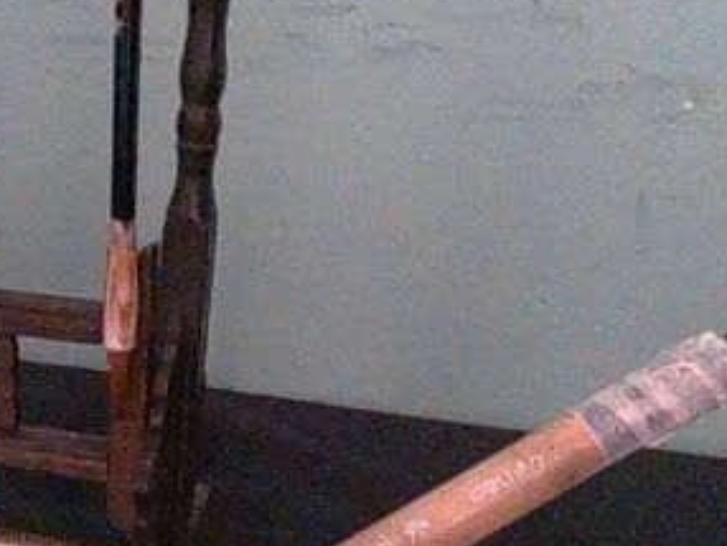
Is distance camera to point [382, 440] smaller than 58 cm?
Yes
Is distance camera to point [362, 280] smaller than 24 cm?
No
Is distance camera to point [346, 247] smaller than 100 cm?
Yes
Is distance camera to point [397, 387] smaller than 20 cm?
No
Is distance camera to point [204, 184] smaller than 40 cm?
Yes
Is distance camera to point [636, 435] smaller than 12 cm?
No
From this vantage point, how far off is point [260, 181]? Use centimetres.
46.1 cm
